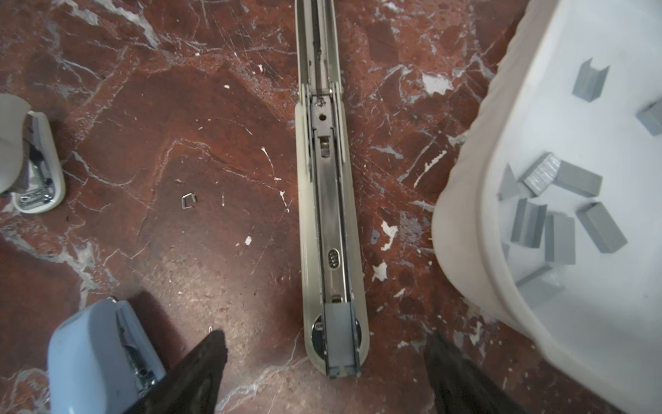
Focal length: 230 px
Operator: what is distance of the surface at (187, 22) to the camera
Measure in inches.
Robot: 6.4 inches
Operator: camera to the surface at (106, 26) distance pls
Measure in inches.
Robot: 6.4 inches
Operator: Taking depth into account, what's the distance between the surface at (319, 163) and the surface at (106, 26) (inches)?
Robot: 7.1 inches
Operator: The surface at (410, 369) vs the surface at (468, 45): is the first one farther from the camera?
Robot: no
